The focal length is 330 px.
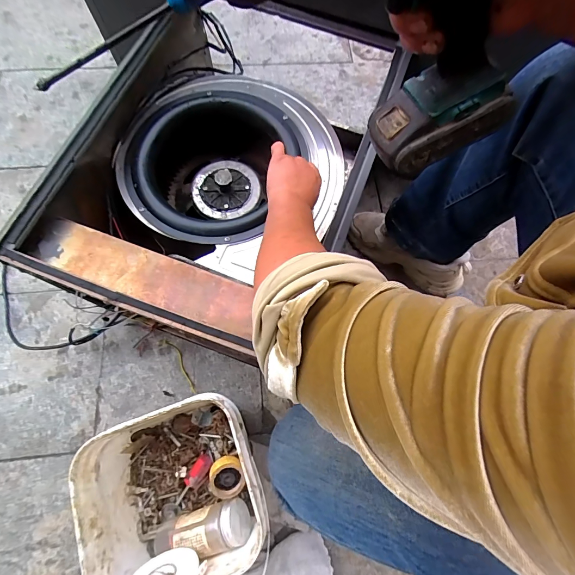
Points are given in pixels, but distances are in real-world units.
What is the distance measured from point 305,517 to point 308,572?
24.3 cm

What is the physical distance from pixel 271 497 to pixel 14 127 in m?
1.069

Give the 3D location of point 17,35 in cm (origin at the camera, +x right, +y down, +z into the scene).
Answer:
(-81.4, -75.8, 100.6)

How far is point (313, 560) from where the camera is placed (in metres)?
0.532

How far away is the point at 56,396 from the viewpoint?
24.81 inches

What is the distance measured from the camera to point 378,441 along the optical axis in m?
0.147

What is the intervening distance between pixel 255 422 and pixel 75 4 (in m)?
1.397

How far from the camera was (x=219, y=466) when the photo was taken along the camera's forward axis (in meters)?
0.467

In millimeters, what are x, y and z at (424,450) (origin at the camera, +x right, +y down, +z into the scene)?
(53, 63, 127)

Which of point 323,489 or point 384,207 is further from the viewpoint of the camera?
point 384,207

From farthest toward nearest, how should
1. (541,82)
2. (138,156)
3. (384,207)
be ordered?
(384,207), (138,156), (541,82)

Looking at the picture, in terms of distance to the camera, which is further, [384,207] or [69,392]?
[384,207]

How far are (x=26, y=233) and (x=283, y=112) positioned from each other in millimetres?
422

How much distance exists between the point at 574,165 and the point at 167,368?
660mm

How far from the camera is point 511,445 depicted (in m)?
0.104

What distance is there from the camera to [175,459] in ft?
1.688

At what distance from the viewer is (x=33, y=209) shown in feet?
1.404

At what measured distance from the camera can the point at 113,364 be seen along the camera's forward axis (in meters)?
0.646

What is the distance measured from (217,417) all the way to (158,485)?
15.1cm

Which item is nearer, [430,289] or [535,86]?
[535,86]

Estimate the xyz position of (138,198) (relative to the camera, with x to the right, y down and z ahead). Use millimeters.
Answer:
(-230, -138, 516)

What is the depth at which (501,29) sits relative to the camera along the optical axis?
23.8cm

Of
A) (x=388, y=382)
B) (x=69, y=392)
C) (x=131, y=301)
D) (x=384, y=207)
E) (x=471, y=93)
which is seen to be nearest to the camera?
(x=388, y=382)
